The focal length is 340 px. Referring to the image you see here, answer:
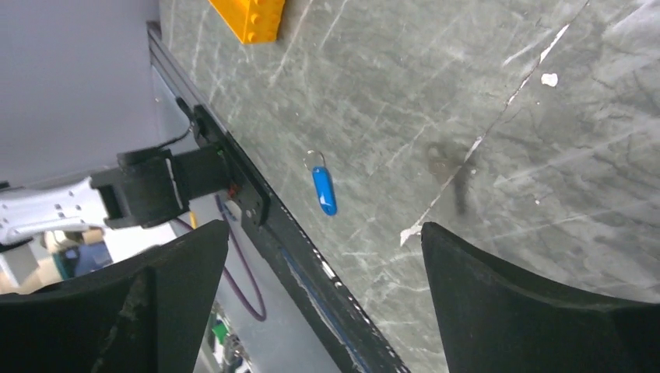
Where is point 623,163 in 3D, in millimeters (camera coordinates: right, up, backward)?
(122, 9, -141)

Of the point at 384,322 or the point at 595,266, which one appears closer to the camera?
the point at 595,266

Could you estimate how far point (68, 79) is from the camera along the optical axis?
54.0 cm

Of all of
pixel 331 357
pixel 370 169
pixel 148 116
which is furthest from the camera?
pixel 148 116

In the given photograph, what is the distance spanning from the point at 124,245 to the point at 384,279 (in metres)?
2.797

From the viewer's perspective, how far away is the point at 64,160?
639 millimetres

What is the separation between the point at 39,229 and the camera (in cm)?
40.9

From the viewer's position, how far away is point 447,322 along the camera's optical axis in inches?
4.53

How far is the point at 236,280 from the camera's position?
0.611m

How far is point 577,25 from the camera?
0.139m

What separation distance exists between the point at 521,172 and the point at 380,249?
13.6cm

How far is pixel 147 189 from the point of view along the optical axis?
370mm

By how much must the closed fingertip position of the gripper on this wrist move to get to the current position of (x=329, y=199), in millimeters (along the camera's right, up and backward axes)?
(0, 6, -160)

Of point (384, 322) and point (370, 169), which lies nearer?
point (370, 169)

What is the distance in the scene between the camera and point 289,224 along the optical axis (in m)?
0.391

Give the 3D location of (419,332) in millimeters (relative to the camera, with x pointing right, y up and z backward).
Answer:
(68, -121, -276)

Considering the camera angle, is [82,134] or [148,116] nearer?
[82,134]

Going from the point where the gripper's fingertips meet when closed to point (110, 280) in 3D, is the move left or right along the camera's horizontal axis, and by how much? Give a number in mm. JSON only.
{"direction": "left", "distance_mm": 48}

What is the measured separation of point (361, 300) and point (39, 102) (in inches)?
23.56

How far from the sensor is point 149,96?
651mm

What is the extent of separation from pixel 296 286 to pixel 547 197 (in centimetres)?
32.0

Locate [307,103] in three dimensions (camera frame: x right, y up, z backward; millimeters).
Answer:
(-25, 71, -296)

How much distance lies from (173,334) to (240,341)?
2.417 feet

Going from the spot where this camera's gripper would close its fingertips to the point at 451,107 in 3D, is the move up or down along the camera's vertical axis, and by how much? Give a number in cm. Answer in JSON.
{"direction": "up", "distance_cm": 6.3}

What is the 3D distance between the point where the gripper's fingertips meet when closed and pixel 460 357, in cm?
7.2

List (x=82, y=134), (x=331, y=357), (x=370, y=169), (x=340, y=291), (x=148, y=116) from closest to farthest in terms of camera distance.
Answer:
(x=370, y=169)
(x=340, y=291)
(x=331, y=357)
(x=82, y=134)
(x=148, y=116)

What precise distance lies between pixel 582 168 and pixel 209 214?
58.1cm
